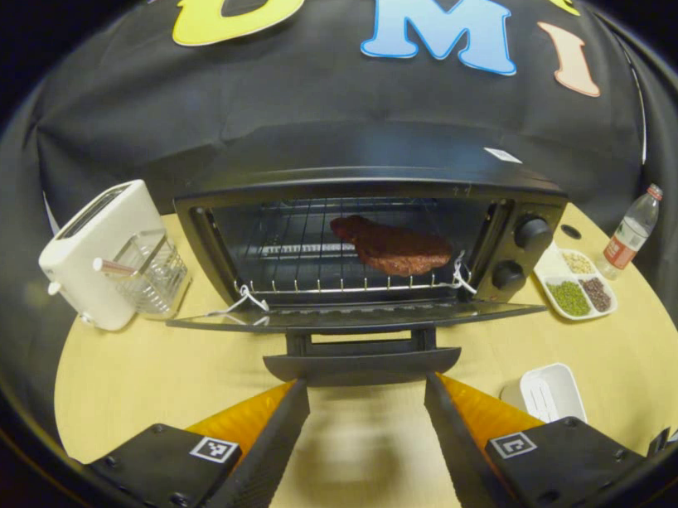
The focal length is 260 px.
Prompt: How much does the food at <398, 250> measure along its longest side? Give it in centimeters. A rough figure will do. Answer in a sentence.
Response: At its longest, the food at <398, 250> measures roughly 11 cm.

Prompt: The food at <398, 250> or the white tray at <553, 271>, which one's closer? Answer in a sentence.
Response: The nearer to the camera, of the white tray at <553, 271> and the food at <398, 250>, is the food.

